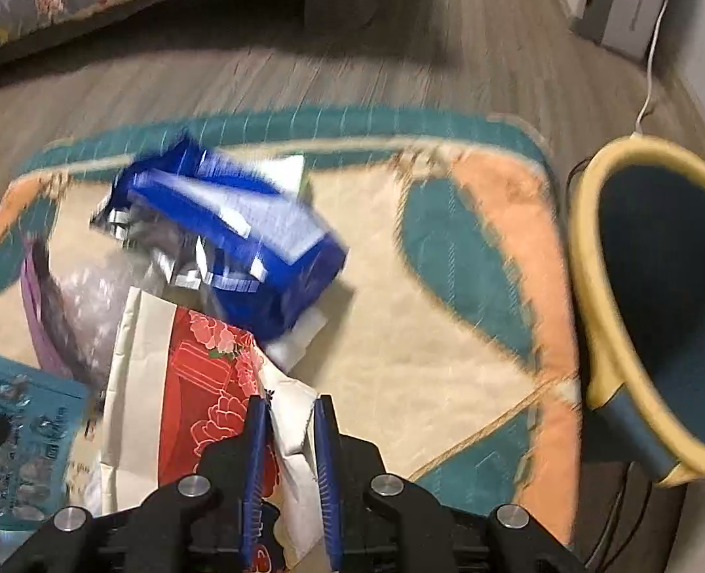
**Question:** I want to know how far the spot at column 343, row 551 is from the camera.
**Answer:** Close to 6.0 centimetres.

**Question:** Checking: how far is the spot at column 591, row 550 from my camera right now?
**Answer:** Around 34.1 centimetres.

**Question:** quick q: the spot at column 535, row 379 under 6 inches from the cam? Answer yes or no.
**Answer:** No.

